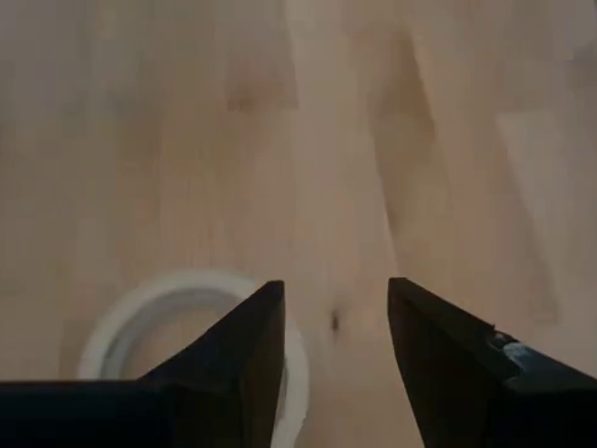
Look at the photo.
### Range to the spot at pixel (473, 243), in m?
~0.237 m

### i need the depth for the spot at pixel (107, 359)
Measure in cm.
~19.4 cm

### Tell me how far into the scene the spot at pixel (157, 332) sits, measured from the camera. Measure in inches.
~7.9 in

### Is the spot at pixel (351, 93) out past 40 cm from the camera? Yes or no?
no

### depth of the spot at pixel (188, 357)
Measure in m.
~0.064 m

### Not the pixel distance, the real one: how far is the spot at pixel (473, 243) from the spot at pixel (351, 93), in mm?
~124 mm

